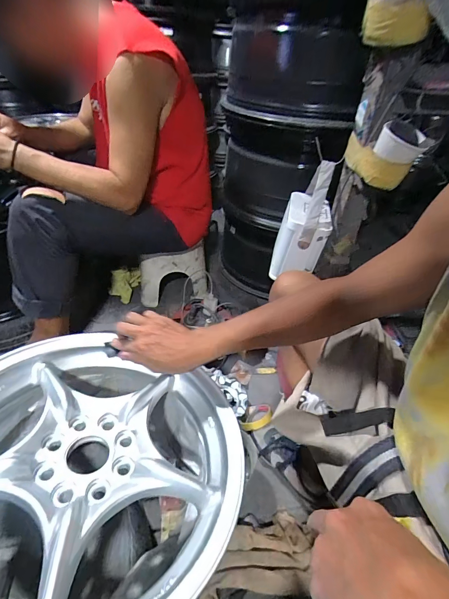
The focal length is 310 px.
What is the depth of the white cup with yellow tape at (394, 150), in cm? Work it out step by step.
Endpoints: (406, 121), (359, 177)
True span ≈ 13.8 cm
Apparent span = √((406 - 359)² + (177 - 121)²) = 73 px
Depth = focal length · true span / apparent span = 310 · 13.8 / 73 = 58.6 cm
